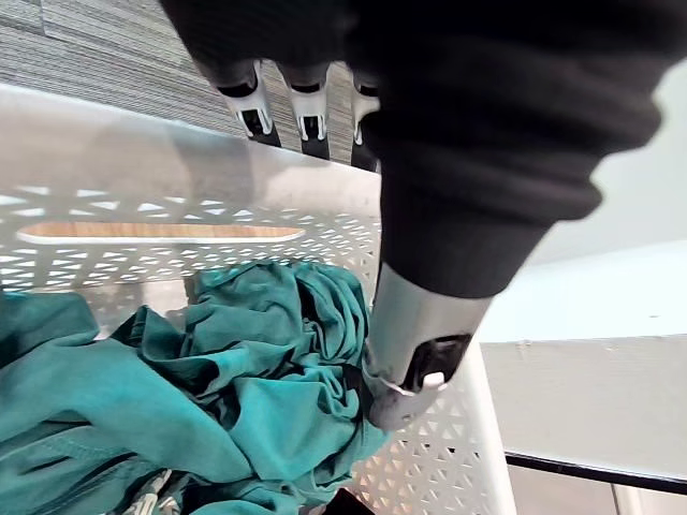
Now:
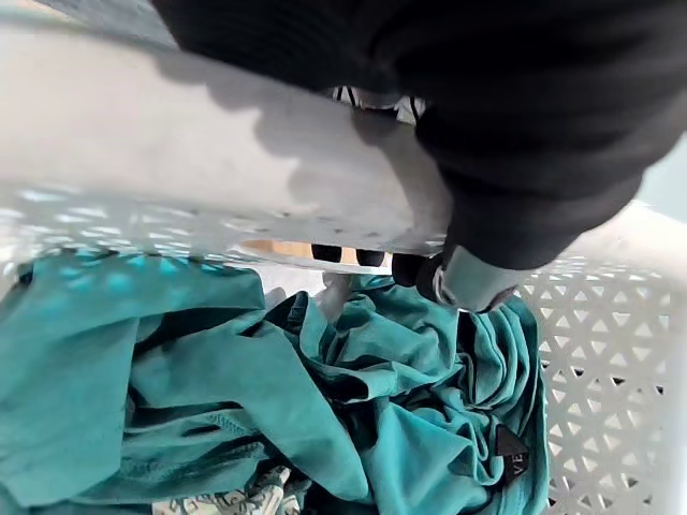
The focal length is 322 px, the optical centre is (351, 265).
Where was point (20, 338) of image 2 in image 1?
out of view
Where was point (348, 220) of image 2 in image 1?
moved
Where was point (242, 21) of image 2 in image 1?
on the gripper
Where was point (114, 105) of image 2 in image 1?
out of view
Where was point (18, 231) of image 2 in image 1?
out of view
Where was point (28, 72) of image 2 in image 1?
out of view
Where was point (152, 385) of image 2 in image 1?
out of view
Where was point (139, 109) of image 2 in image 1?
out of view
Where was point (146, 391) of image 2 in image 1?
out of view
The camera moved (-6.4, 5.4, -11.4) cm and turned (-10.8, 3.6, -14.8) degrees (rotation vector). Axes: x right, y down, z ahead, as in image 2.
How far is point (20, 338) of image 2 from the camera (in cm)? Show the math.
Same point in image 1: out of view, so can't triangulate
Depth ≈ 10.1 cm
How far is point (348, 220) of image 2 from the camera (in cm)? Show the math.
Same point in image 1: it moved, so can't triangulate
Depth ≈ 7.5 cm
